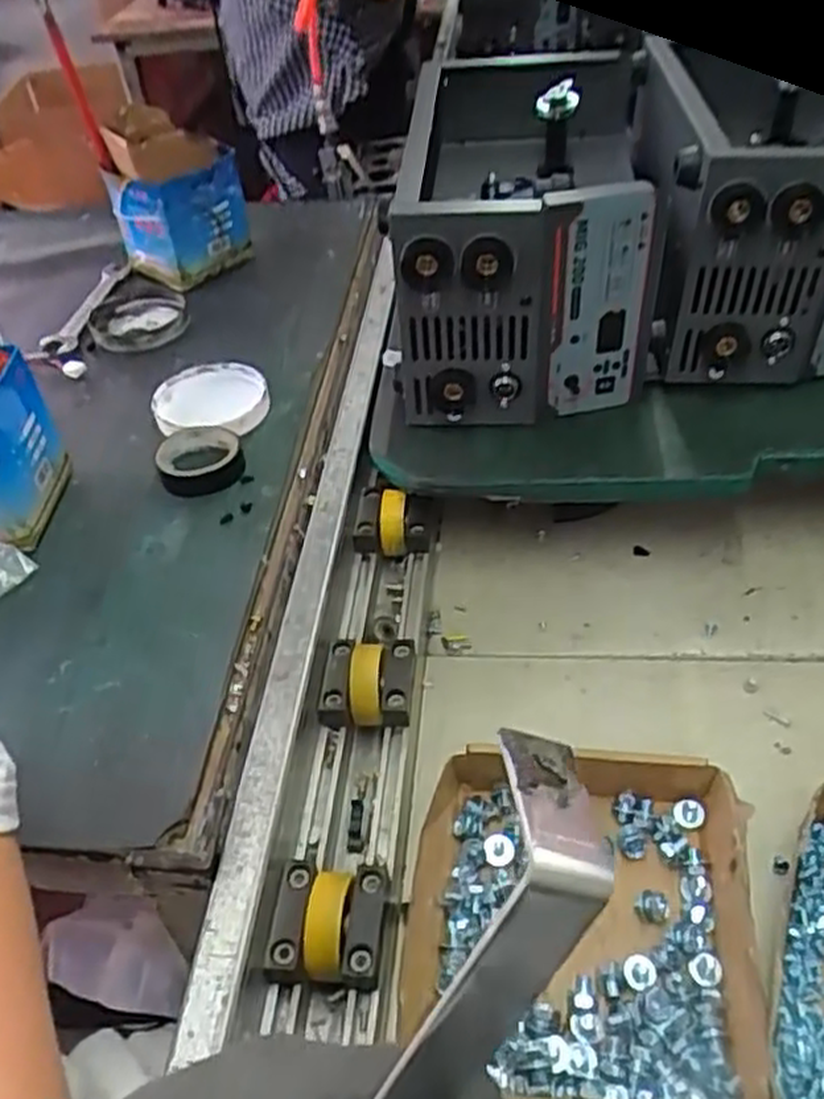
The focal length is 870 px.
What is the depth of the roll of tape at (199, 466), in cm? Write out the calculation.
Edge pixels: (154, 462), (244, 462)
Actual size ≈ 6.3 cm
Size in pixels = 244 - 154 = 90 px
Distance = focal length × actual size / size in pixels = 870 × 6.3 / 90 = 60.9 cm
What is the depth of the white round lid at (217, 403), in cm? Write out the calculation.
Edge pixels: (151, 400), (270, 400)
Actual size ≈ 9.1 cm
Size in pixels = 270 - 151 = 119 px
Distance = focal length × actual size / size in pixels = 870 × 9.1 / 119 = 66.5 cm
